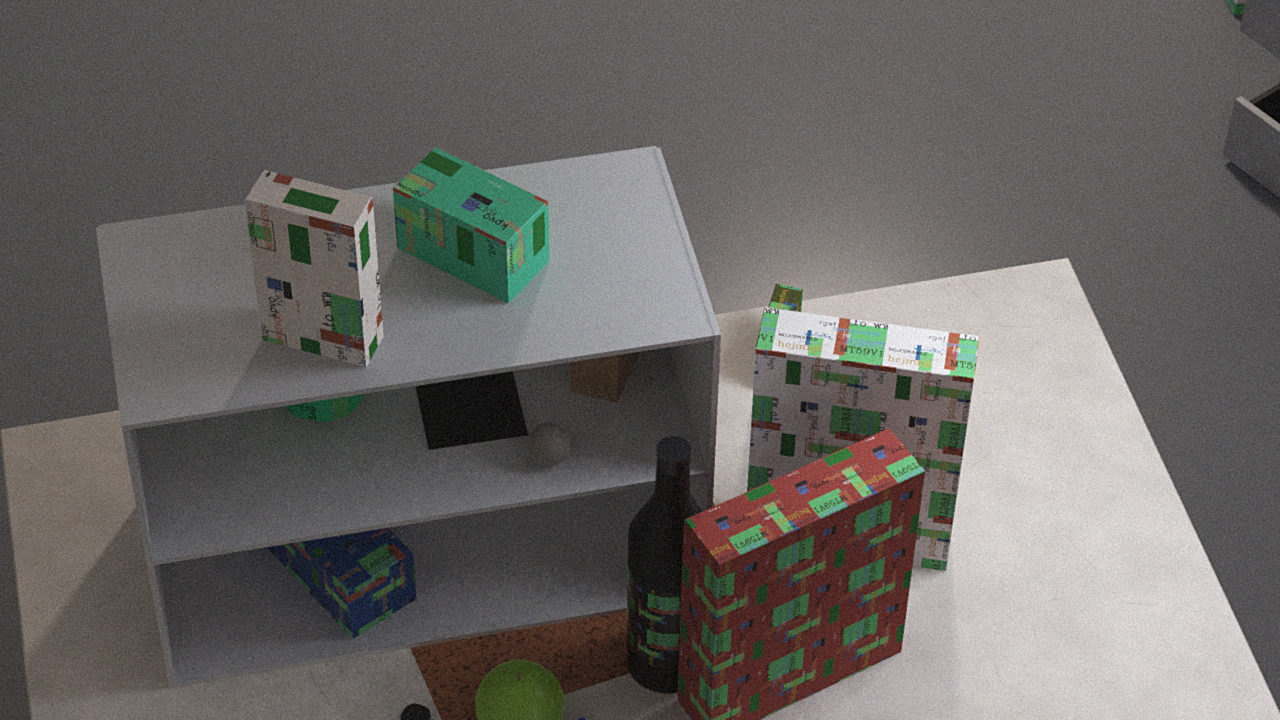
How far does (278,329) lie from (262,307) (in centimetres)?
2.6

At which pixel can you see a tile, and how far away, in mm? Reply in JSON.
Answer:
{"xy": [471, 410], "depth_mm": 2623}

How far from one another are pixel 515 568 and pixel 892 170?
4.805ft

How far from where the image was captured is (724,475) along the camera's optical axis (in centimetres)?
282.2

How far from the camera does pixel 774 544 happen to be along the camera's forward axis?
2.436 metres

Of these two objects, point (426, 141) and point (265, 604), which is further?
point (426, 141)

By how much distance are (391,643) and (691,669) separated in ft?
0.969

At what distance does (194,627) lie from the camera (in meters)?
2.679

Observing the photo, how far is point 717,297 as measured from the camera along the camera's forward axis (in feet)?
12.678

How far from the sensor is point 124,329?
244.3cm

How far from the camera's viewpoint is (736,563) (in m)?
2.424

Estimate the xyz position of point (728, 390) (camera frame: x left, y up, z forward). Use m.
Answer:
(-0.090, -0.031, 2.898)

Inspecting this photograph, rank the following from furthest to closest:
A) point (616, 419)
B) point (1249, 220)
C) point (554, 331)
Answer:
1. point (1249, 220)
2. point (616, 419)
3. point (554, 331)

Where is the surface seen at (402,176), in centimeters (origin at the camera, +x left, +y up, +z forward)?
(33.3, 25.7, 401.6)

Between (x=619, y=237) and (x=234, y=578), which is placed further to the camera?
(x=234, y=578)

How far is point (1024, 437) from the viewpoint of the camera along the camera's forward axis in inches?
112.60

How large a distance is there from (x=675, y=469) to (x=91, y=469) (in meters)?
0.682

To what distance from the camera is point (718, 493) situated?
9.205 ft
